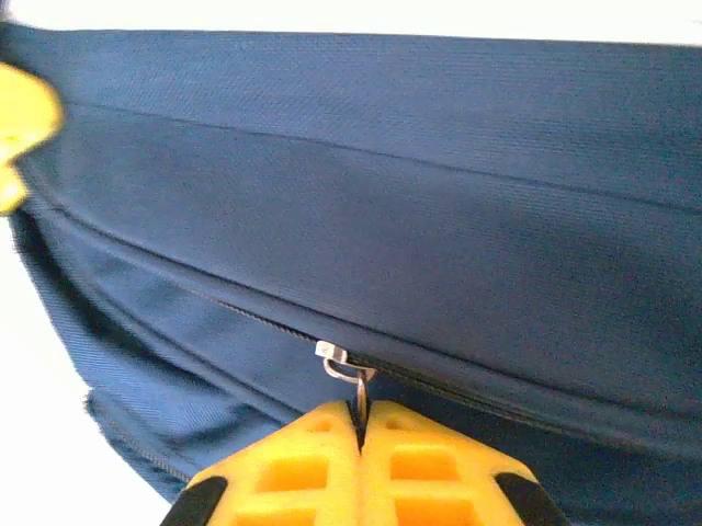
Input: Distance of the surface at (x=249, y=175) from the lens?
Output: 10.7 cm
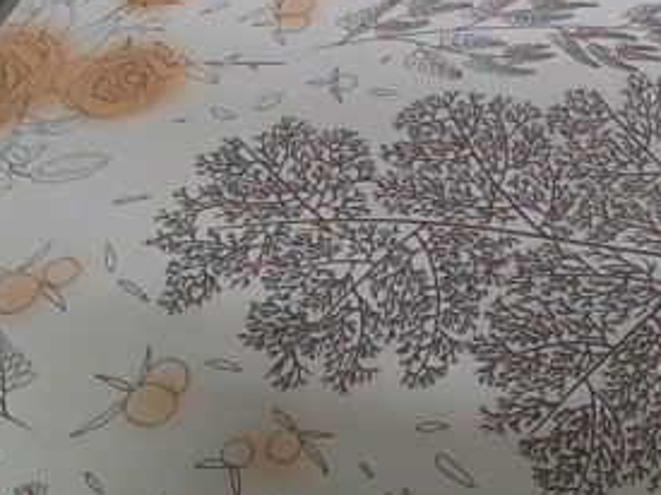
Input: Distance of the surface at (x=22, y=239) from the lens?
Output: 23.3 cm
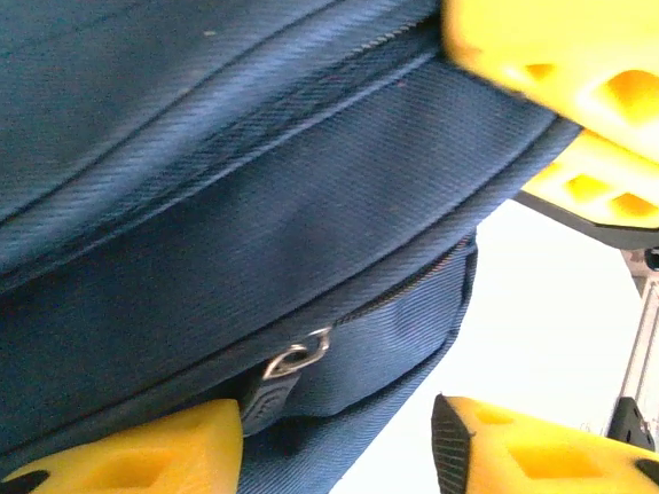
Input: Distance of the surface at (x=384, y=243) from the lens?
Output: 7.1 cm
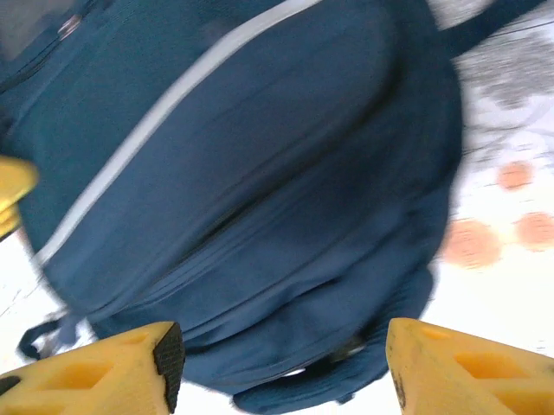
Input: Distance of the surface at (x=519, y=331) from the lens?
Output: 21.5 cm
